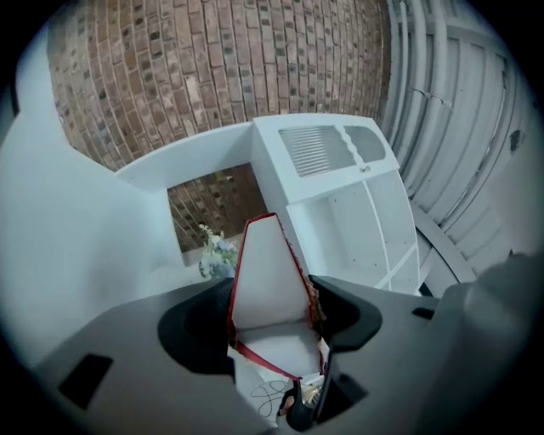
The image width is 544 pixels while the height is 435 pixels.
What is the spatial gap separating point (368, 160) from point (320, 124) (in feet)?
0.848

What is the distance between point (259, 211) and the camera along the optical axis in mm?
1050

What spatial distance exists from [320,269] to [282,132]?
64.0 cm

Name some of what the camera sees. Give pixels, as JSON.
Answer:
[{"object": "book", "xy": [269, 275]}]

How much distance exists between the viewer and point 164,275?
333 millimetres

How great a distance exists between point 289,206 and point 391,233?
28.82 inches

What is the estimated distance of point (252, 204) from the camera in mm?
968

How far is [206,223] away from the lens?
0.926 m

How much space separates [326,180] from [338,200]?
0.277m

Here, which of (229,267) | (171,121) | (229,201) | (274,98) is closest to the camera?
(229,267)

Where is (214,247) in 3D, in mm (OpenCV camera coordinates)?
(-192, 107, 400)

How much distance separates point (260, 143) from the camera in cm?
38.2

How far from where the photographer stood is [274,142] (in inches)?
14.16

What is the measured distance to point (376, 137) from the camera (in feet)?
1.628

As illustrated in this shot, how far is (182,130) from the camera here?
48.6 centimetres

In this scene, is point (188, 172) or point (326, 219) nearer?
point (188, 172)

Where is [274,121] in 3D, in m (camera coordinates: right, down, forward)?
(0.009, -0.315, 0.375)

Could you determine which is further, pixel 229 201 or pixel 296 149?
pixel 229 201
